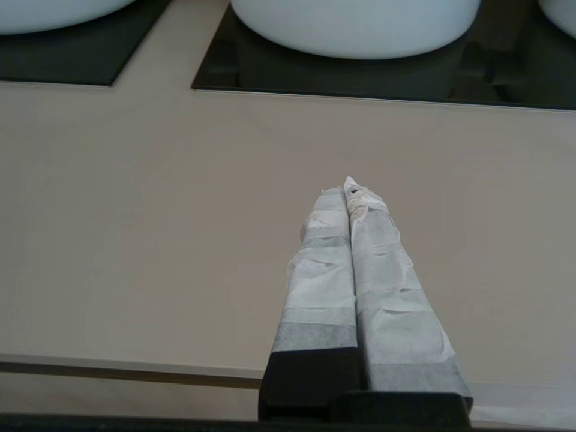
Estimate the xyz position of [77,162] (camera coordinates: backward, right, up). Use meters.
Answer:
(-0.333, -0.175, 0.044)

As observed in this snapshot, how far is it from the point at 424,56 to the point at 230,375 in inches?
14.42

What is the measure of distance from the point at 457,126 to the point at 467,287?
0.16 m

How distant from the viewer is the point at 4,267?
27.4cm

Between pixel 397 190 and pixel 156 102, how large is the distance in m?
0.24

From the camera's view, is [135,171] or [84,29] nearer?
[135,171]

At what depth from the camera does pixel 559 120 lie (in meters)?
0.34

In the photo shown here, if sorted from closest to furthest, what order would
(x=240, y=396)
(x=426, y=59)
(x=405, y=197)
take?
(x=240, y=396) < (x=405, y=197) < (x=426, y=59)

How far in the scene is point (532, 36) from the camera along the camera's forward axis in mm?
424

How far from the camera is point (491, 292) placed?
0.790 ft

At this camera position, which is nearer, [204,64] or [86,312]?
[86,312]

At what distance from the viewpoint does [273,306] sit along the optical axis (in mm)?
244

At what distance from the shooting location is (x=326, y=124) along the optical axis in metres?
0.35

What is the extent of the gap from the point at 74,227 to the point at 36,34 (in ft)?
0.99

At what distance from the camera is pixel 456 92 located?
1.206 feet

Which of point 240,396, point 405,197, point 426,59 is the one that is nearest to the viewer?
point 240,396

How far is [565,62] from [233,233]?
397mm

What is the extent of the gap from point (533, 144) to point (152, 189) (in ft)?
1.06

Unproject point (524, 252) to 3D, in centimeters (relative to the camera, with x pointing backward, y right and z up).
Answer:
(-25.7, 16.6, -2.5)

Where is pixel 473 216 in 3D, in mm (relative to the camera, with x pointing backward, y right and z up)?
(-278, 138, -1)

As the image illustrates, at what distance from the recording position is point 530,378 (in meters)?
0.21

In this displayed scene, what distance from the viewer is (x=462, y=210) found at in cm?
28.2

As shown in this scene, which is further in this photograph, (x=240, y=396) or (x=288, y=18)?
(x=288, y=18)
